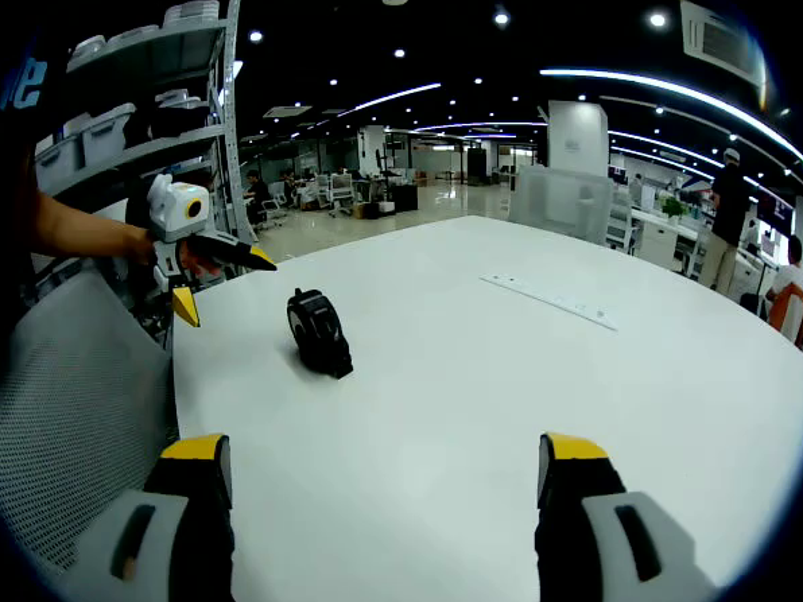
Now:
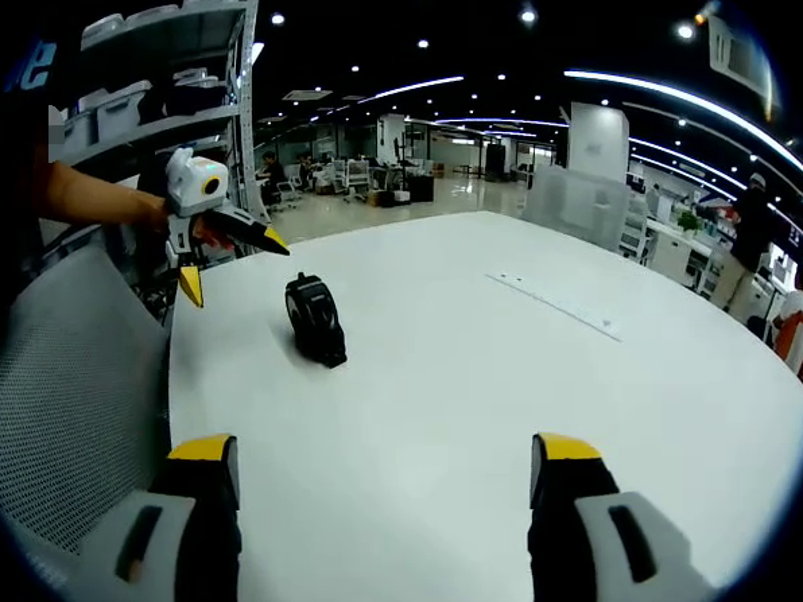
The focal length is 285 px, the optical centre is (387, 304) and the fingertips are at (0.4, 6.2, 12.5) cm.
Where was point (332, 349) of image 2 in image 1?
[337, 360]
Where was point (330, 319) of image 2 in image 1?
[334, 331]
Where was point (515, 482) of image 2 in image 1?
[520, 483]
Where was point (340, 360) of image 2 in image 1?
[346, 370]
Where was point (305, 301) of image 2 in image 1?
[308, 314]
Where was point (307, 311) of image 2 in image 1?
[311, 325]
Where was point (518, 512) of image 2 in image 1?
[522, 513]
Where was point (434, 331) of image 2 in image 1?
[434, 336]
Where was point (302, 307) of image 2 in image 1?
[306, 321]
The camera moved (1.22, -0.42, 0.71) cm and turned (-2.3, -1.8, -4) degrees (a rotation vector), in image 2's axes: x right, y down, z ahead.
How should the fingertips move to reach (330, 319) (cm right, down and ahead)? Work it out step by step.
Match in image 1: (334, 331)
Lens distortion: small
Corrected for the turn = (334, 331) rotated by (2.3, 1.8, 4) degrees = (342, 316)
Shift in x = 342 - 330 = 12 px
Pixels from centre = 342 - 387 = -45 px
Depth = (focal length · move right - pixels from centre · move ahead) / shift = (285 · 1.22 - (-45) · 0.71) / 12 = (347.7 - (-31.95)) / 12 = 379.65 / 12 = 31.6 cm
Right of the camera = (x - centre x) · depth / focal length = (330 - 387) · 31.6 / 285 = -6.3 cm
Down from the camera = (y - centre y) · depth / focal length = (319 - 304) · 31.6 / 285 = 1.7 cm
From the fingertips = (right, down, depth) - fingertips = (-6.3, 1.7, 31.6) - (0.4, 6.2, 12.5) = (-6.7, -4.5, 19.1) cm
Between the fingers? no
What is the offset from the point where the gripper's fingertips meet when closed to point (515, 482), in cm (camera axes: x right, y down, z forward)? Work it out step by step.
Match in image 1: (520, 483)
Lens distortion: too large to triangulate
Depth ≈ 19.1 cm
Right of the camera ≈ 10.9 cm
Down from the camera ≈ 15.3 cm
From the fingertips = (right, down, depth) - fingertips = (10.9, 15.3, 19.1) - (0.4, 6.2, 12.5) = (10.5, 9.1, 6.6) cm
Between the fingers? no
